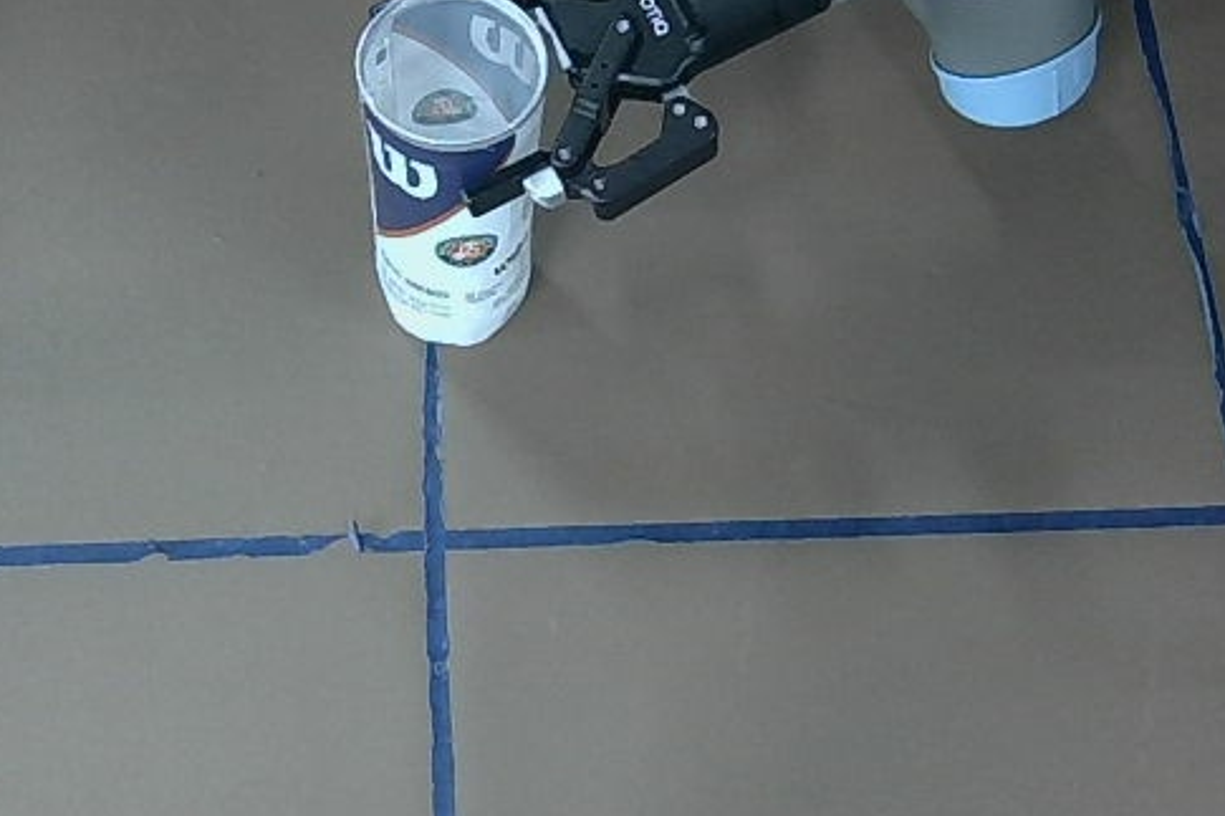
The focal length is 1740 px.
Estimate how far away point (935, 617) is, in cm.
83.3
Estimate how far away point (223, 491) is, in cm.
84.2
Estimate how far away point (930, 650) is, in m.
0.824
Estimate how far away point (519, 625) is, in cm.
81.7
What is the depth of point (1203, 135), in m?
0.953
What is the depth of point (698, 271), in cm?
89.5
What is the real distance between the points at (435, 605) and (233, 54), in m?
0.325
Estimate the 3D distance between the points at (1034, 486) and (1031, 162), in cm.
18.3
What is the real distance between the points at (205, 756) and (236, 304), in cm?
22.5
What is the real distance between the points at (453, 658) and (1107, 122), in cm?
46.1
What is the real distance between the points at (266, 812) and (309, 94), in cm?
37.4
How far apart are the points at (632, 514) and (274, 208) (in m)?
0.245
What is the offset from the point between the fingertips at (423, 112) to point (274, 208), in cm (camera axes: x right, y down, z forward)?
-9.1, 2.7, 18.4
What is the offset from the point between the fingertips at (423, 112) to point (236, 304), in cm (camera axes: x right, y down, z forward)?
-10.7, 7.7, 16.1
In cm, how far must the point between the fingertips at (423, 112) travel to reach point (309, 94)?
22.9
